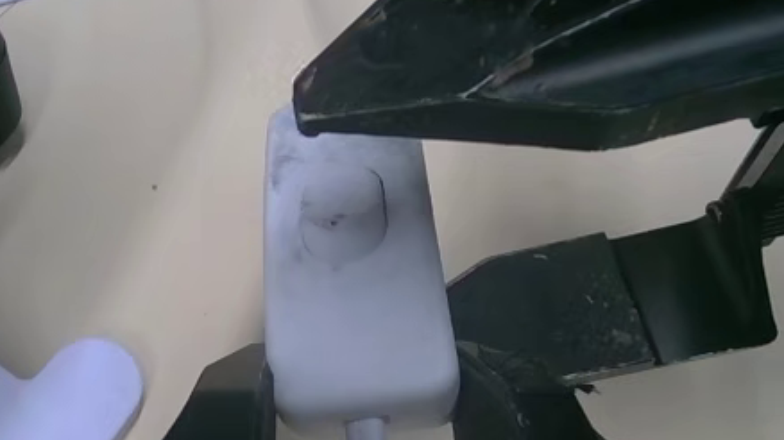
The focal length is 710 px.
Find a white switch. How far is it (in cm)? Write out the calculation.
Pixel: (349, 290)
Edge pixels: (265, 267), (441, 267)
Size in pixels = 441 - 265 = 176 px
Actual size ~ 2.3 cm
Distance = focal length * actual size / size in pixels = 710 * 2.3 / 176 = 9.3 cm
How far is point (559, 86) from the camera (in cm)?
6.8
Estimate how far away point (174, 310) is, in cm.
21.9
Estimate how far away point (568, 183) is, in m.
0.25
